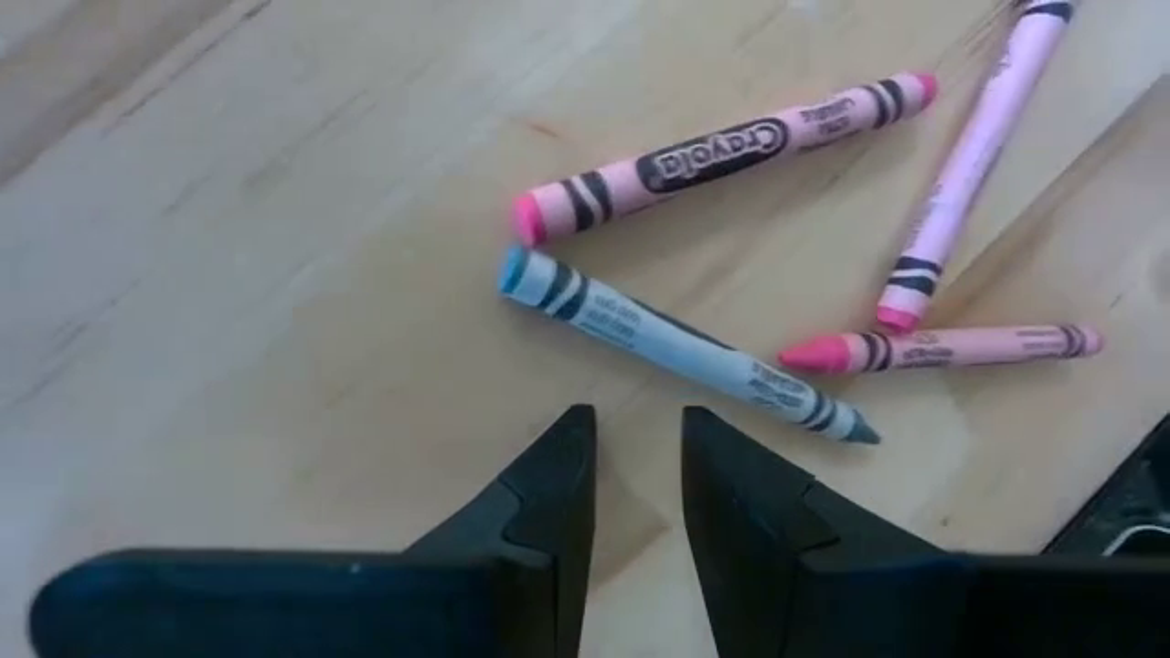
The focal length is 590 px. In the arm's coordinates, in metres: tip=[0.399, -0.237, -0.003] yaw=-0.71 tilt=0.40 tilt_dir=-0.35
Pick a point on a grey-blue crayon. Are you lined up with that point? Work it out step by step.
Grey-blue crayon: pixel (686, 348)
Where the gripper would land: (634, 430)
Offset right in the image ~ 0.007 m
Offset up in the image ~ 0.016 m
Image right, in the arm's axes = (cos(yaw), sin(yaw)) = (cos(-0.71), sin(-0.71)) = (0.758, -0.652)
Image up, in the arm's axes = (-sin(yaw), cos(yaw)) = (0.652, 0.758)
Move = offset right * image right + offset up * image up = 0.007 * (0.758, -0.652) + 0.016 * (0.652, 0.758) = (0.016, 0.008) m
Goal = tip + move = (0.399, -0.237) + (0.016, 0.008) = (0.415, -0.229) m
Length of the move = sqrt(0.016**2 + 0.008**2) = 0.018 m
Lined up (within 0.02 m)? 0.018 < 0.02, so yes
